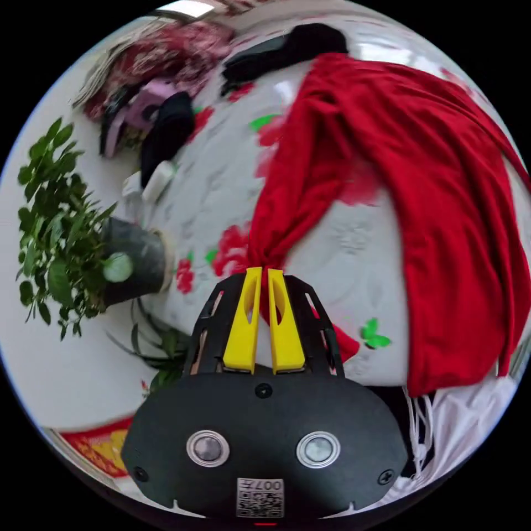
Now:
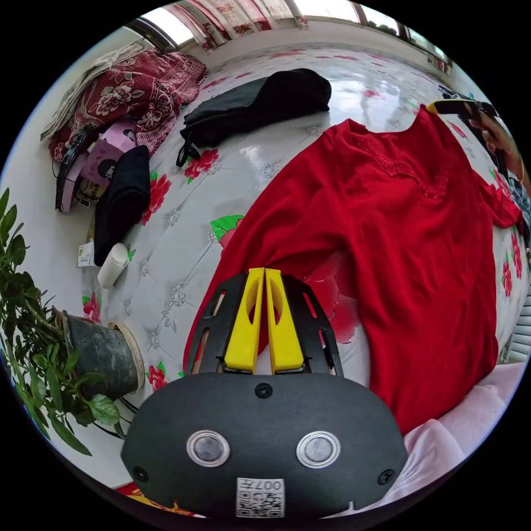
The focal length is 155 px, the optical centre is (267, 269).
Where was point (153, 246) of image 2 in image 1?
[198, 154]
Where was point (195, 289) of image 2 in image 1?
[232, 172]
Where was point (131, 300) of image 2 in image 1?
[173, 206]
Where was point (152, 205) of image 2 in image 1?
[198, 128]
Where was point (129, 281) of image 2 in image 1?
[173, 190]
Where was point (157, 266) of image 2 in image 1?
[200, 167]
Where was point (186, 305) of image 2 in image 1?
[223, 187]
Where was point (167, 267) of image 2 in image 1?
[210, 165]
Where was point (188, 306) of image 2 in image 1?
[225, 187]
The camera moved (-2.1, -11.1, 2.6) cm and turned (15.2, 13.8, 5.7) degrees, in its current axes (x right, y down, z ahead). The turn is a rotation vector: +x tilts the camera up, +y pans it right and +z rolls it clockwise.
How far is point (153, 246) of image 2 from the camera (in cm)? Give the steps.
Match in image 1: (198, 154)
Lens distortion: too large to triangulate
Estimated depth ≈ 23.8 cm
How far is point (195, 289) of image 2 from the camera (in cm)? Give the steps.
Match in image 1: (232, 172)
Lens distortion: too large to triangulate
Estimated depth ≈ 19.7 cm
